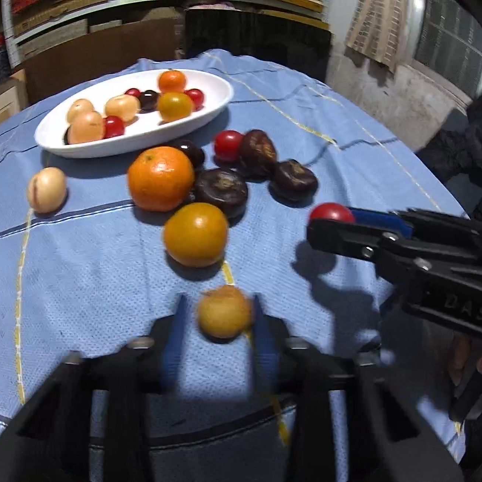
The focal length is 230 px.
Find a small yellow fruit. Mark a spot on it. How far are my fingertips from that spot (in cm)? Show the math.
Where the fingertips would meet: at (217, 303), depth ≈ 13.1 cm
Small yellow fruit: at (224, 311), depth ≈ 10.5 cm
Forward = object depth - fingertip depth = 10.5 - 13.1 = -2.6 cm
Right of the fingertips ≈ 0.3 cm
Down from the fingertips ≈ -0.3 cm
Total distance = √(forward² + right² + down²) = √((-2.6)² + 0.3² + (-0.3)²) = 2.6 cm
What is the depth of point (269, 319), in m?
0.096
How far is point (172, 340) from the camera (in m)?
0.082
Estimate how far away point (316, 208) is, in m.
0.129
